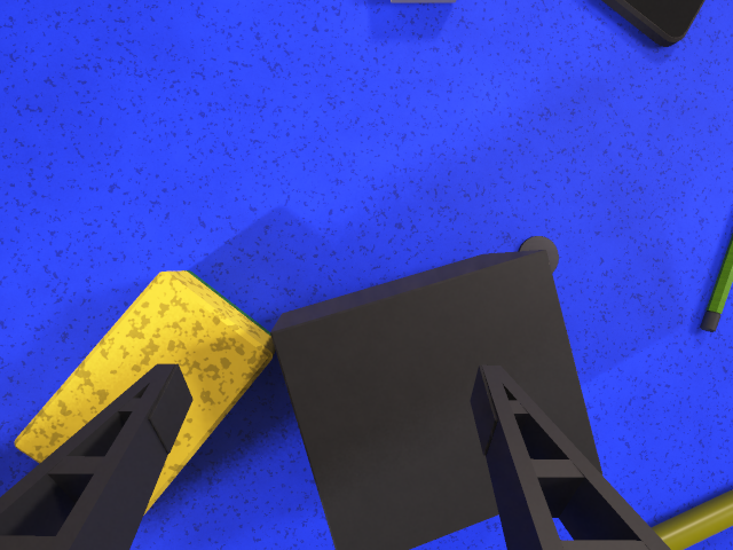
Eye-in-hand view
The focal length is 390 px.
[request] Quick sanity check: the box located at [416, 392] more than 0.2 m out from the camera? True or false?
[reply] false
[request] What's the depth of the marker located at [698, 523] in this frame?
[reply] 23.1 cm
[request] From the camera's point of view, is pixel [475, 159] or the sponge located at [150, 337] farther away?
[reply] pixel [475, 159]
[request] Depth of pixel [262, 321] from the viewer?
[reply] 20.6 cm
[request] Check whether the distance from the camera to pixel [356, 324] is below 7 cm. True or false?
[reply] false
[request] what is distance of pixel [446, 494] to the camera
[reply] 15.7 cm
